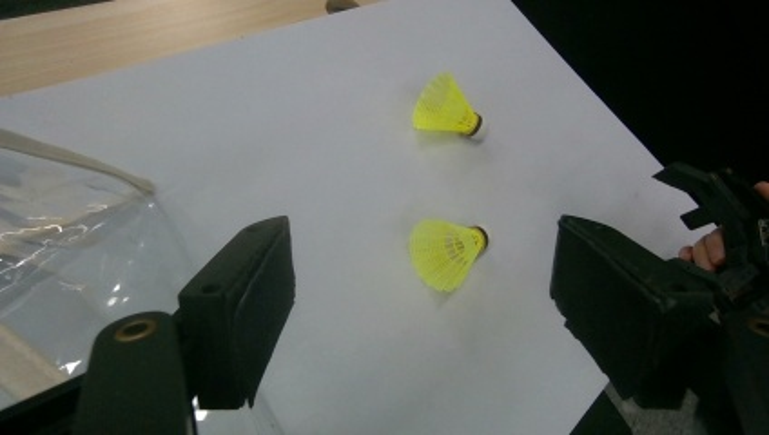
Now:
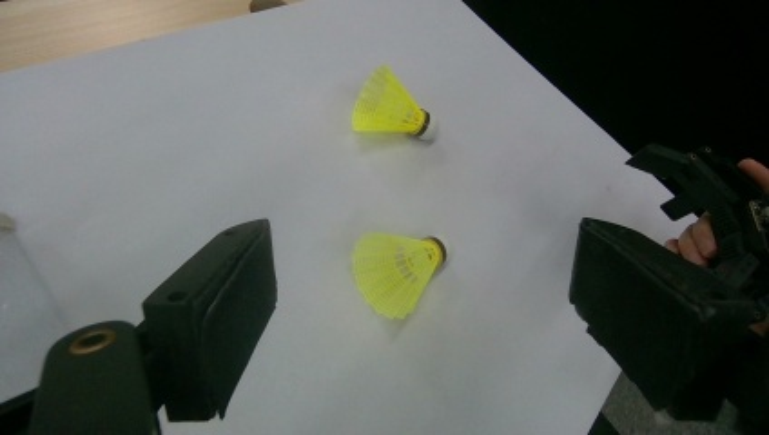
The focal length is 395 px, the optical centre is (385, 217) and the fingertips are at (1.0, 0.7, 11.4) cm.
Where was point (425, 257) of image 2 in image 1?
[472, 243]
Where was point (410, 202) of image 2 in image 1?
[459, 193]
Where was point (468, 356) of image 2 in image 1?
[500, 326]
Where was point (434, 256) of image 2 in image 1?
[478, 242]
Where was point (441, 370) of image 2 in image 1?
[477, 336]
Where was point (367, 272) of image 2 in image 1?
[420, 251]
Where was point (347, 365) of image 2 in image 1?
[401, 325]
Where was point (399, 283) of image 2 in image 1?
[447, 262]
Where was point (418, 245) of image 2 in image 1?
[465, 232]
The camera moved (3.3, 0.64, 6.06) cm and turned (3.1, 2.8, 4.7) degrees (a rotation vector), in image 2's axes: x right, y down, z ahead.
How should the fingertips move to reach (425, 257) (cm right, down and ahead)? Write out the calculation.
In image 1: (472, 243)
Lens distortion: small
Corrected for the turn = (472, 243) rotated by (-3.1, -2.8, -4.7) degrees = (455, 258)
Parallax in x = 455 - 425 = 30 px
Pixels from centre = 455 - 385 = 70 px
Depth = (focal length × move right - pixels from centre × move ahead) / parallax = (395 × 3.3 - 70 × 6.06) / 30 = (1303.5 - 424.2) / 30 = 879.3 / 30 = 29.3 cm
Right of the camera = (x - centre x) × depth / focal length = (425 - 385) × 29.3 / 395 = 3.0 cm
Down from the camera = (y - centre y) × depth / focal length = (257 - 217) × 29.3 / 395 = 3.0 cm
Offset = (right, down, depth) - fingertips = (3.0, 3.0, 29.3) - (1.0, 0.7, 11.4) = (2.0, 2.3, 17.9) cm
Would closing now pinch that exact spot? no
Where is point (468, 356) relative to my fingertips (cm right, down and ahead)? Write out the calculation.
In image 1: (500, 326)
Lens distortion: small
Corrected for the turn = (500, 326) rotated by (-3.1, -2.8, -4.7) degrees = (490, 339)
Parallax in x = 490 - 468 = 22 px
Pixels from centre = 490 - 385 = 105 px
Depth = (focal length × move right - pixels from centre × move ahead) / parallax = (395 × 3.3 - 105 × 6.06) / 22 = (1303.5 - 636.3) / 22 = 667.2 / 22 = 30.3 cm
Right of the camera = (x - centre x) × depth / focal length = (468 - 385) × 30.3 / 395 = 6.4 cm
Down from the camera = (y - centre y) × depth / focal length = (356 - 217) × 30.3 / 395 = 10.7 cm
Offset = (right, down, depth) - fingertips = (6.4, 10.7, 30.3) - (1.0, 0.7, 11.4) = (5.4, 10.0, 18.9) cm
Would closing now pinch that exact spot? no
